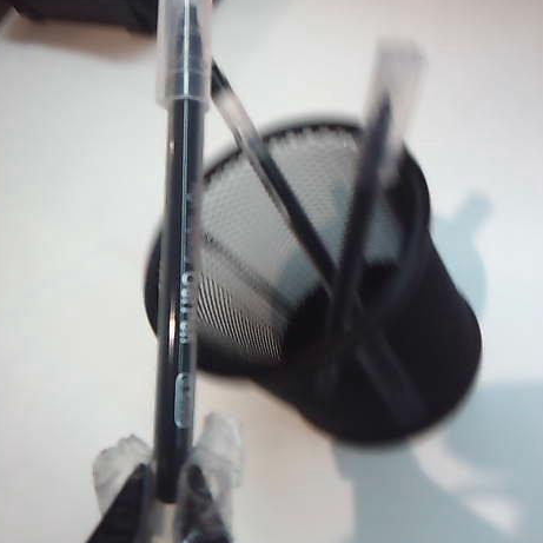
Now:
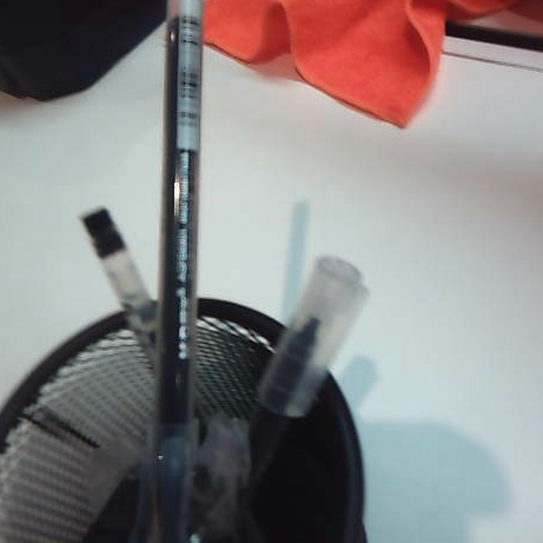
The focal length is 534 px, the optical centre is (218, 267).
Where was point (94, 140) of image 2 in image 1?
[217, 52]
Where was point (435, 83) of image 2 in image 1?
out of view
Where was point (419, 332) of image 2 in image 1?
[542, 141]
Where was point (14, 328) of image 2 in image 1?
hidden
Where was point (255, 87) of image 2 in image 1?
out of view
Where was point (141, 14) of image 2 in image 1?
out of view
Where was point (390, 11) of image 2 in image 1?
out of view
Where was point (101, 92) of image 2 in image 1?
[218, 9]
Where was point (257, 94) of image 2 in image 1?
out of view
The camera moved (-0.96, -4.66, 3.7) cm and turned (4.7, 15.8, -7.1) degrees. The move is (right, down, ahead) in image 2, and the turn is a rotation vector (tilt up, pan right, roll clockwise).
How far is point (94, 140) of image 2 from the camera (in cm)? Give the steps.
Same point in image 1: (217, 52)
Lens distortion: small
Without the rotation = (217, 52) rotated by (-4.7, -15.8, 7.1) degrees = (93, 88)
Disparity in y = 88 − 140 = -52 px
Pixels from centre = 88 − 267 = -179 px
Depth = (focal length × move down − pixels from centre × move ahead) / disparity = (534 × (-4.66) − (-179) × 3.7) / (-52) = (-2488.44 − (-662.3)) / (-52) = -1826.14 / (-52) = 35.1 cm
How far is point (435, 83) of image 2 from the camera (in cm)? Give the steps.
Same point in image 1: out of view, so can't triangulate
Depth by eye ≈ 30.3 cm
